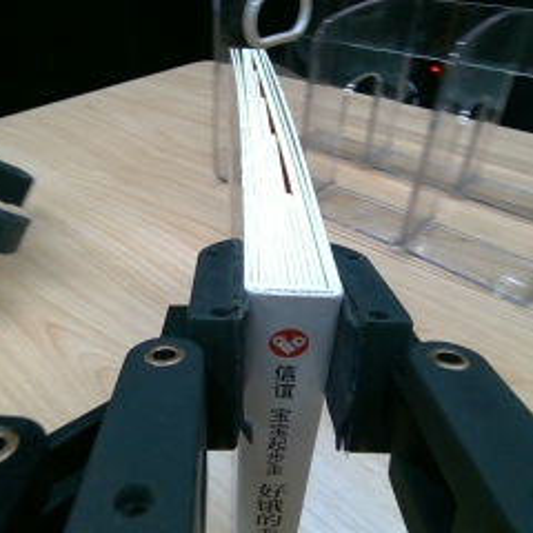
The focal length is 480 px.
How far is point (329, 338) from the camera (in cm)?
8.5
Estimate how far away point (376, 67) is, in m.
0.353
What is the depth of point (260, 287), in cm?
8.1
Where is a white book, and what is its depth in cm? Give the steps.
Position in the image: (289, 272)
Edges: (247, 291), (340, 290)
Span in pixels = √((340 − 247)² + (291 − 290)²) = 93 px
True span ≈ 1.6 cm
Depth = focal length × true span / span in pixels = 480 × 1.6 / 93 = 8.3 cm
